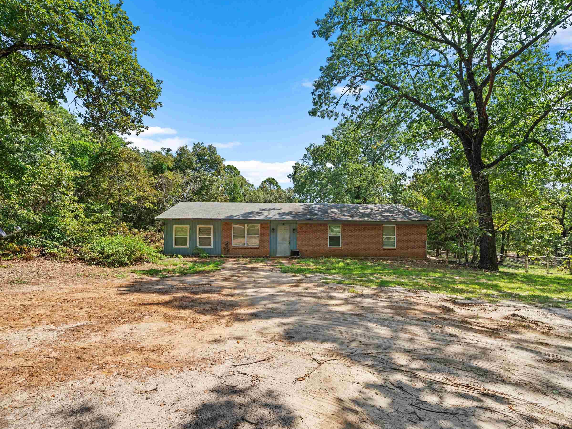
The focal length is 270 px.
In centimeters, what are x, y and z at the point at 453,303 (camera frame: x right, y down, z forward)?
(375, 202, 624)

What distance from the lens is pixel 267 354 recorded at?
326 cm

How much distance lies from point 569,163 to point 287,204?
51.4 feet

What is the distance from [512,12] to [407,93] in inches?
188

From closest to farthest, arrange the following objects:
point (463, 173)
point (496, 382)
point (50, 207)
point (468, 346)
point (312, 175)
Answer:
1. point (496, 382)
2. point (468, 346)
3. point (50, 207)
4. point (463, 173)
5. point (312, 175)

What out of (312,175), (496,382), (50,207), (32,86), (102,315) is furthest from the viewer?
(312,175)

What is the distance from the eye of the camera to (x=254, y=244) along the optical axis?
16.7 meters

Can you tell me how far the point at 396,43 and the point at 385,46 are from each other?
56cm

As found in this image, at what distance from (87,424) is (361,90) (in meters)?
16.7

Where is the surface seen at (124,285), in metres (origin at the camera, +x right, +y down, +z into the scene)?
(-4.65, 2.04, 7.35)

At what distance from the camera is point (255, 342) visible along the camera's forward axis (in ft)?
11.9

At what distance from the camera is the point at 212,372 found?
2.78 meters

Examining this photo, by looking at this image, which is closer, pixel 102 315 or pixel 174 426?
pixel 174 426

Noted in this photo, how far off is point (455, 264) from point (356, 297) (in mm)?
11821

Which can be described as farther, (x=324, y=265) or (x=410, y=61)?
(x=410, y=61)

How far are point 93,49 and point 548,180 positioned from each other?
24552 millimetres

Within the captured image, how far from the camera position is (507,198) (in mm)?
16498

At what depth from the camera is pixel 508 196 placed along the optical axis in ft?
54.0

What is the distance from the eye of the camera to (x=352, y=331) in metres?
4.20

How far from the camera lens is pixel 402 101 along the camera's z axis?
52.3ft

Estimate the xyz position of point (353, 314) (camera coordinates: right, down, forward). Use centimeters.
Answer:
(126, 191, 512)

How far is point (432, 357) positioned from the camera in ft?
11.1

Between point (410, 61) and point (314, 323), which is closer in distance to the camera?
point (314, 323)
